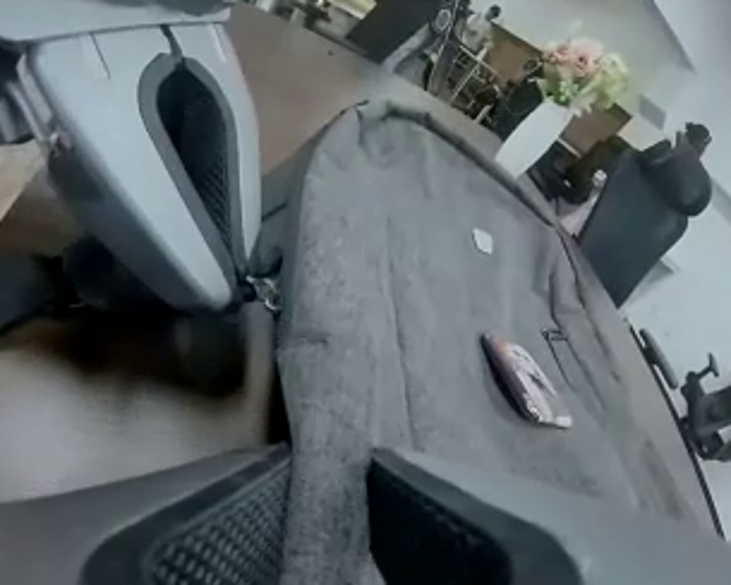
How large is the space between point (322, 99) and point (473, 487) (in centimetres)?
48.0

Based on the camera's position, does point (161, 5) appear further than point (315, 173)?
No

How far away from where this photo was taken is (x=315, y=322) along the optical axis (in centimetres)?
12.6

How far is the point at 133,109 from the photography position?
0.280ft

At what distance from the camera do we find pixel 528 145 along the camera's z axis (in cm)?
66.5

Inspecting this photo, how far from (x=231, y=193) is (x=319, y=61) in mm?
566

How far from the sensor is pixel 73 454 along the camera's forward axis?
10.9cm

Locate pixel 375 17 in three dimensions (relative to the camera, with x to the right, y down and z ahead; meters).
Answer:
(0.062, -1.257, 1.415)

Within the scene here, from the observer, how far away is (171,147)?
99mm

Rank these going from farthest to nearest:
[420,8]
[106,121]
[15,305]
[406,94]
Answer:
[420,8], [406,94], [15,305], [106,121]

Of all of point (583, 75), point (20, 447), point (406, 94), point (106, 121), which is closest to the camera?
point (106, 121)

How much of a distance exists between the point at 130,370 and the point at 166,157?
9.7 cm

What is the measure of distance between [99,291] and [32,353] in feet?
0.136

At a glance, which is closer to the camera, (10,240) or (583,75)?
(10,240)

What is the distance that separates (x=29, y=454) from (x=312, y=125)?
1.236 ft

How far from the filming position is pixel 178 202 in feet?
0.335

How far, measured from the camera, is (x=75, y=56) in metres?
0.067

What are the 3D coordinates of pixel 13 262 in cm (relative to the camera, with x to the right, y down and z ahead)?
(-17.3, -1.2, 13.3)

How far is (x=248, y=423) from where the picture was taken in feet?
0.502

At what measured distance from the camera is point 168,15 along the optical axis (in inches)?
3.59

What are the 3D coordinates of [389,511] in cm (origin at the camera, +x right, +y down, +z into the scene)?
(0.7, 6.0, 9.2)

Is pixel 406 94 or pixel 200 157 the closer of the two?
pixel 200 157

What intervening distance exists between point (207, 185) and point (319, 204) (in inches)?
1.82
